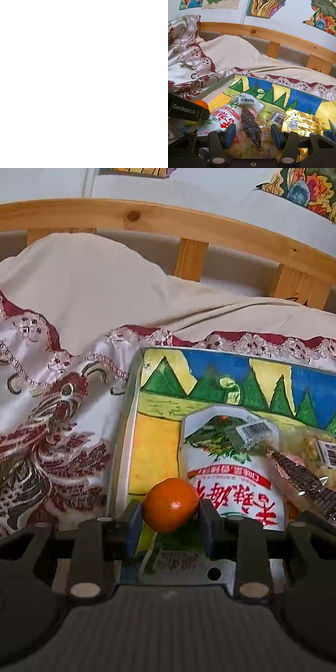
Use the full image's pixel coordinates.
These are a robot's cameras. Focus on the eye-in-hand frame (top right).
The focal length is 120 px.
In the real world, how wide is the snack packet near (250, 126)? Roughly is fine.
Approx. 0.02 metres.
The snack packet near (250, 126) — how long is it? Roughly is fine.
Approx. 0.06 metres.
